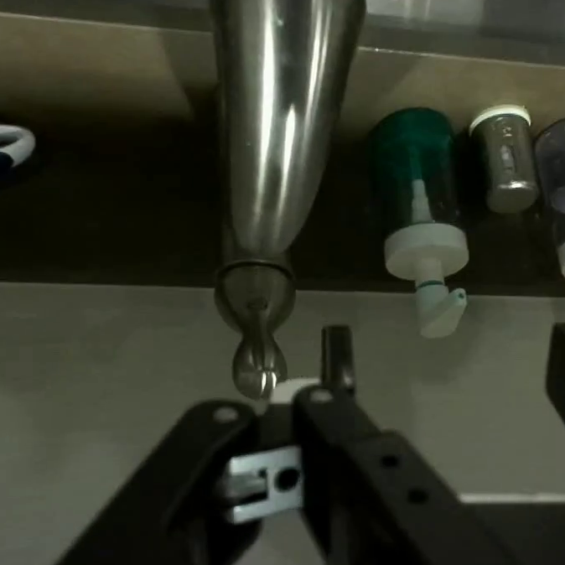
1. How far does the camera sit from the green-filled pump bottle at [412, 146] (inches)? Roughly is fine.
Around 18 inches.
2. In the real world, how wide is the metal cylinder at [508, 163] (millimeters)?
Around 35 millimeters.
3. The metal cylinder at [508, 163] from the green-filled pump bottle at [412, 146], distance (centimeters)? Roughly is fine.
Around 7 centimeters.
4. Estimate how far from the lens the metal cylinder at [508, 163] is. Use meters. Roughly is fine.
Around 0.45 meters.
